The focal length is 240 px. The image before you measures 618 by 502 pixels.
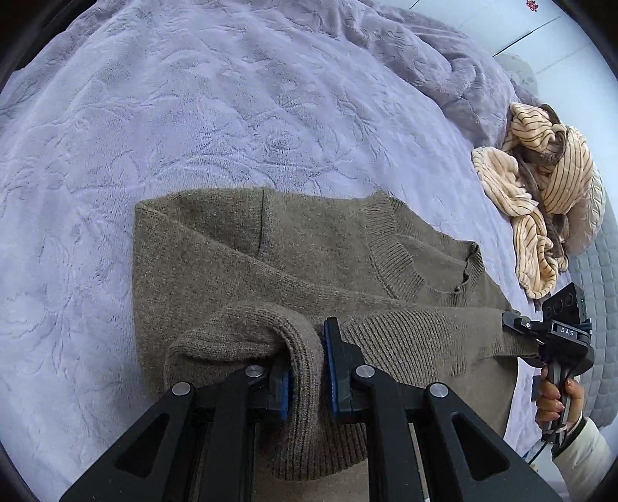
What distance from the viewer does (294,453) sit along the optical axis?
69 millimetres

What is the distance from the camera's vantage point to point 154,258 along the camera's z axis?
0.09 meters

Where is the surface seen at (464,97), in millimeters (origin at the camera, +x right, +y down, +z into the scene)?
(330, -355, 341)

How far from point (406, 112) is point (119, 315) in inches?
13.91

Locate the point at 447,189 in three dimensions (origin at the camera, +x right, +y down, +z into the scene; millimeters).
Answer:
(166, -89, 245)

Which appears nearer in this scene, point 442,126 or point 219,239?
point 219,239

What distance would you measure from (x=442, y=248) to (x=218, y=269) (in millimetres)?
194

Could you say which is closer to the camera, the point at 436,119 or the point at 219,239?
the point at 219,239

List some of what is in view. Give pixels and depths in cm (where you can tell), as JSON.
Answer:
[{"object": "collar", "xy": [402, 263], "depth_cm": 16.9}, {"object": "lilac bedspread", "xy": [193, 116], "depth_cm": 11.8}, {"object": "crumpled cream striped garment", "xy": [541, 182]}]

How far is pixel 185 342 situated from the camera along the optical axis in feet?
0.28

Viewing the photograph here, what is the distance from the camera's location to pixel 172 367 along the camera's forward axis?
8.3cm

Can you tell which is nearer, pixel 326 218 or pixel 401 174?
pixel 326 218

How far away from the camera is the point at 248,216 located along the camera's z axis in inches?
4.52

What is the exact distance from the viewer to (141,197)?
0.322ft

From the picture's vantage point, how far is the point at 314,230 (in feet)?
0.45

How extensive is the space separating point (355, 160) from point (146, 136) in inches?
5.93

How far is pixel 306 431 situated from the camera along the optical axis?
0.07 meters

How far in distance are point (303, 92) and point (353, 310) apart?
0.18 meters
